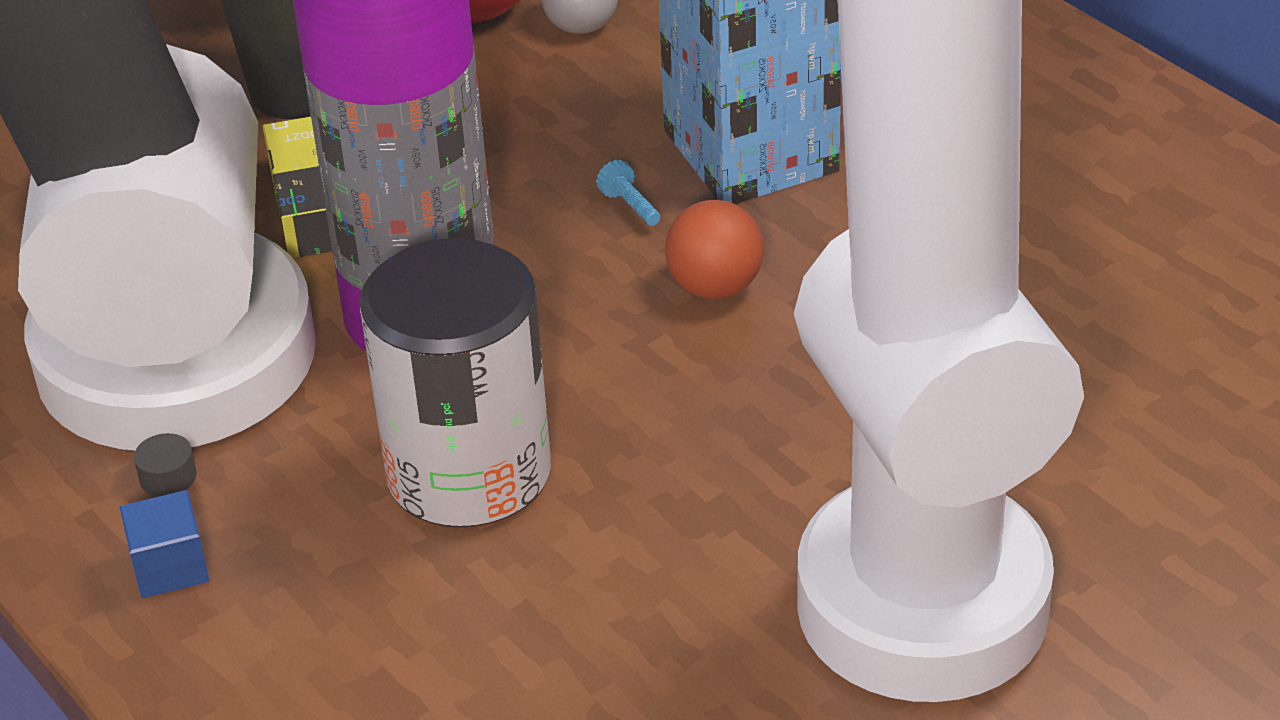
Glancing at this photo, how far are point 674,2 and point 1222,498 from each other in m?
0.363

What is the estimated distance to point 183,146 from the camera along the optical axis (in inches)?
42.50

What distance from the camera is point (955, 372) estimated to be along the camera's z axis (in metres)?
0.893

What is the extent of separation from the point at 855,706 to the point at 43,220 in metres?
0.397

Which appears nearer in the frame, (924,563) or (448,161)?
(924,563)

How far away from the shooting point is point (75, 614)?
1.064m

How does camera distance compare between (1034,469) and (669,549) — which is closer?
(1034,469)

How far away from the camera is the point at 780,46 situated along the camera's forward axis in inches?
47.33

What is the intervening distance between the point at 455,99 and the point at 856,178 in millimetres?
274

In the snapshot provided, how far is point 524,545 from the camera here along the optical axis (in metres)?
1.084

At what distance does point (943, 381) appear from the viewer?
0.894m

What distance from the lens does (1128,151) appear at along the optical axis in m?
1.274

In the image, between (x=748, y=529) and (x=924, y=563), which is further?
(x=748, y=529)

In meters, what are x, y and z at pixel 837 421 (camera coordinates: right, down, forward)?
(0.090, 0.028, 1.134)

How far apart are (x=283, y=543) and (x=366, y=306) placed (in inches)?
4.81

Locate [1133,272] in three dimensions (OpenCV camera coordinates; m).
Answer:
(0.239, -0.042, 1.203)

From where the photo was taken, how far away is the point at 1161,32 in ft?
4.756

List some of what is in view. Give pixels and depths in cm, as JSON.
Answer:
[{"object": "cap", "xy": [165, 464], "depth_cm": 110.9}, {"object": "ball", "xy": [714, 249], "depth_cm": 116.8}]
